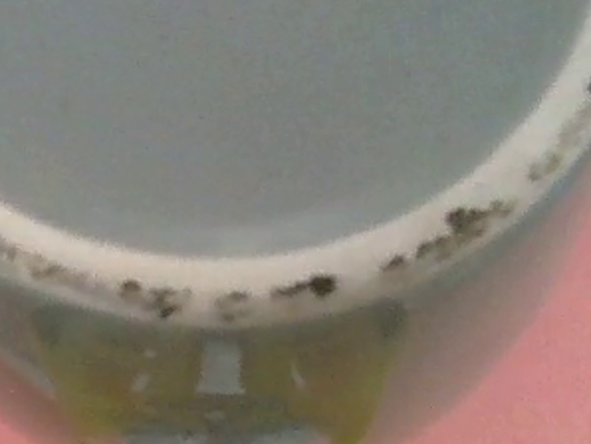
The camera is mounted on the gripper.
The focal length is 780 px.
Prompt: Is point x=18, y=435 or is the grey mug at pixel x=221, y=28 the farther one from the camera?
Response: point x=18, y=435

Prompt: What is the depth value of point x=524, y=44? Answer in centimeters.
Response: 5.0

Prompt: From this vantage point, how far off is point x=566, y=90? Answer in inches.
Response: 2.0

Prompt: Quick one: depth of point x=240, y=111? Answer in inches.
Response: 1.9

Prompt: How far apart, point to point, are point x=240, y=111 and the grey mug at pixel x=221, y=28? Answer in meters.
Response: 0.005

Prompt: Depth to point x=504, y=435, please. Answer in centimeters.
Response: 16.1

